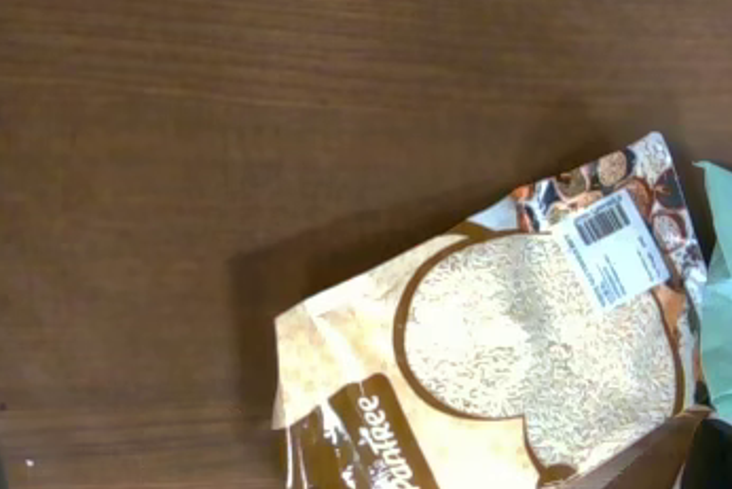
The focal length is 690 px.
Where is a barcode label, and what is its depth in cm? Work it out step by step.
Location: (616, 261)
Opposite edges: (589, 207), (635, 296)
Size in pixels = √((635 - 589)² + (296 - 207)²) = 100 px
Actual size ≈ 4.8 cm
Depth = focal length · actual size / size in pixels = 690 · 4.8 / 100 = 33.1 cm
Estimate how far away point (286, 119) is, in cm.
32.2
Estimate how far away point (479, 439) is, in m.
0.320
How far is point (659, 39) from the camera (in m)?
0.348
